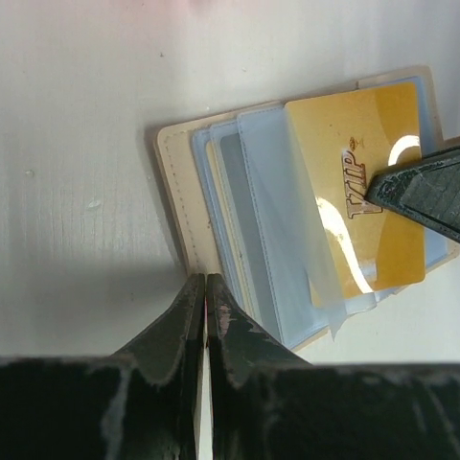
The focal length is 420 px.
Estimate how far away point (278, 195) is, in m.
0.162
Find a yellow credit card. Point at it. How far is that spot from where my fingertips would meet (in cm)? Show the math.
Where the fingertips would meet: pixel (205, 282), depth ≈ 14.9 cm
Yellow credit card: pixel (355, 128), depth ≈ 16.4 cm
Forward = object depth − fingertip depth = 16.4 − 14.9 = 1.5 cm
Right of the fingertips ≈ 5.9 cm
Down from the fingertips ≈ -5.9 cm
Straight-line distance = √(forward² + right² + down²) = √(1.5² + 5.9² + (-5.9)²) = 8.5 cm
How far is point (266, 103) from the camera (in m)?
0.162
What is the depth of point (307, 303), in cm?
17.2
